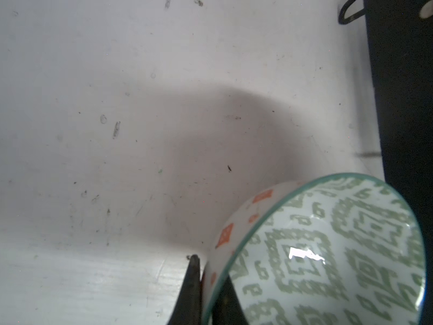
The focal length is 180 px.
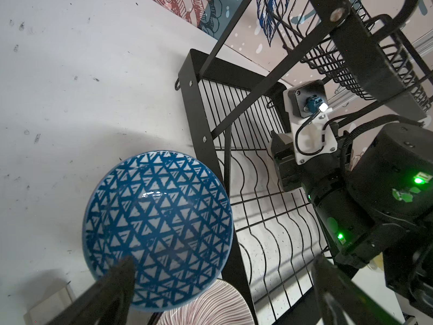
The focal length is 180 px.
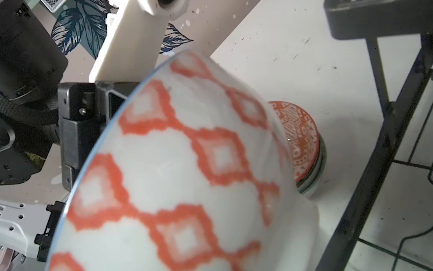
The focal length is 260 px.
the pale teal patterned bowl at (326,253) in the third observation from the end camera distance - 4.8 inches
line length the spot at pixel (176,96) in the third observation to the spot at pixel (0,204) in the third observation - 16.1 inches
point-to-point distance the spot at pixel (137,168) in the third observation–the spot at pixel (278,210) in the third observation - 1.5 inches
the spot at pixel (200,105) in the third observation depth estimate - 2.7 inches
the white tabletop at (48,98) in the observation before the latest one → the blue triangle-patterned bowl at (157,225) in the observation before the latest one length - 7.9 inches
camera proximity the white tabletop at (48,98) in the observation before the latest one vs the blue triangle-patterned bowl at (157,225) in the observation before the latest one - the blue triangle-patterned bowl
